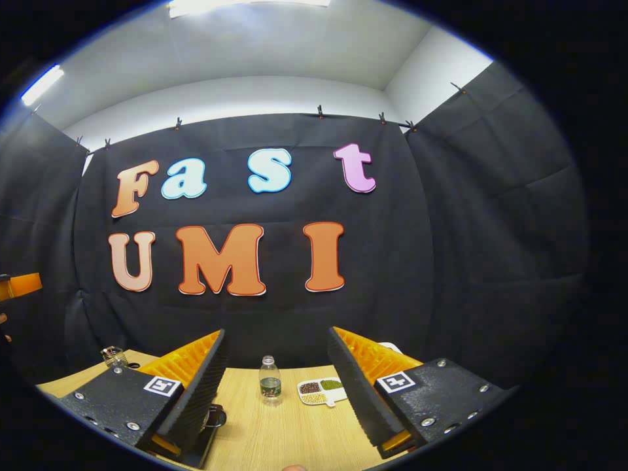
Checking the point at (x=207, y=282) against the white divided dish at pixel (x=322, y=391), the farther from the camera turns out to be the point at (x=207, y=282).
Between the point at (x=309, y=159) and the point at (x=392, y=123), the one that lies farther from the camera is the point at (x=392, y=123).
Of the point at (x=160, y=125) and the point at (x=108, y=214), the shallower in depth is the point at (x=108, y=214).
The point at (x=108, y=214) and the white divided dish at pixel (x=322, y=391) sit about 46.1 in from each other.
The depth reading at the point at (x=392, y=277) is 31.2 in.
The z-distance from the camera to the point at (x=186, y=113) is 35.4 in.
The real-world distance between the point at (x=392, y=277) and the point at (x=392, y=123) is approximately 36.8 in.
